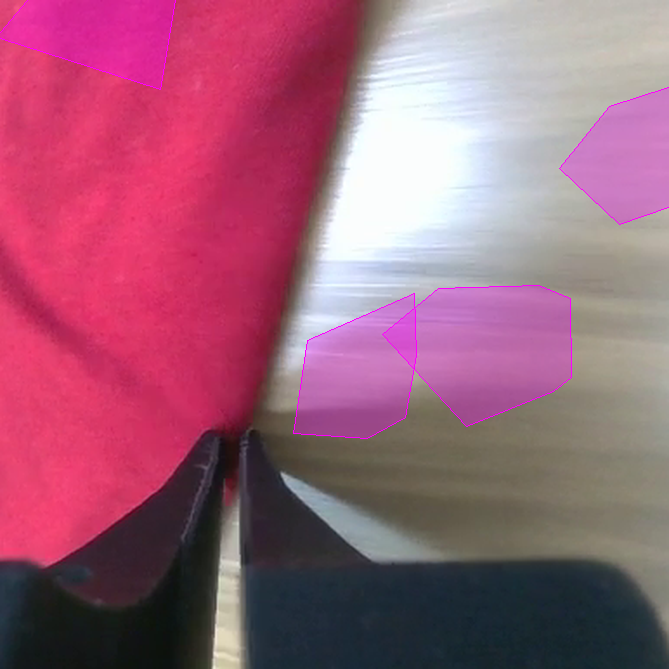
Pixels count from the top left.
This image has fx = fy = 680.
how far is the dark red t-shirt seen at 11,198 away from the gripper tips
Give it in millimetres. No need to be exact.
82
